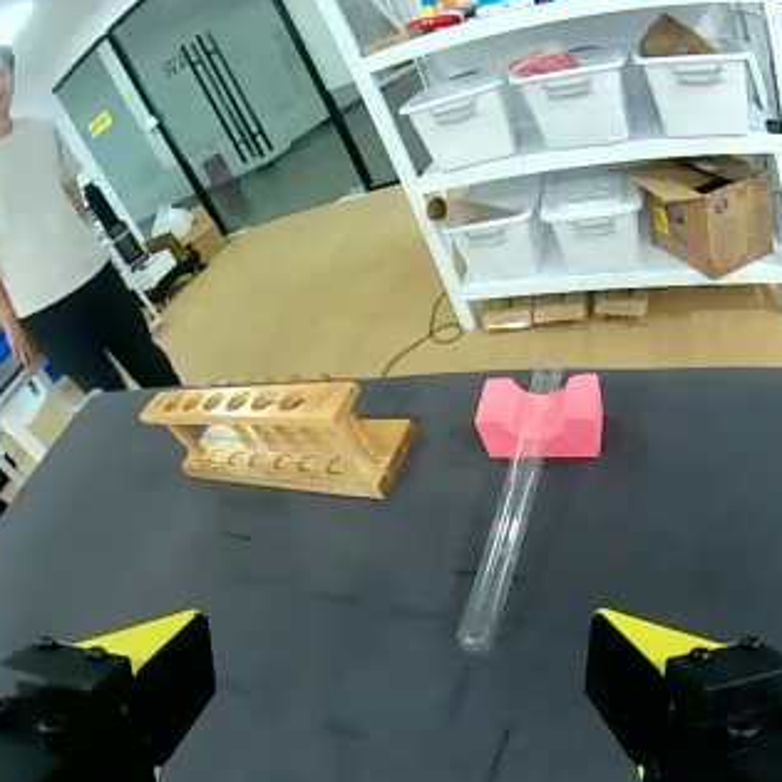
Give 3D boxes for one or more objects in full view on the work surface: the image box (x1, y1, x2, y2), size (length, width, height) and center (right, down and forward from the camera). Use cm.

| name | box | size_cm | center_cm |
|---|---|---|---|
| pink plastic holder | [474, 372, 603, 459] | [8.3, 4.0, 4.3] | [10.4, 2.0, 34.6] |

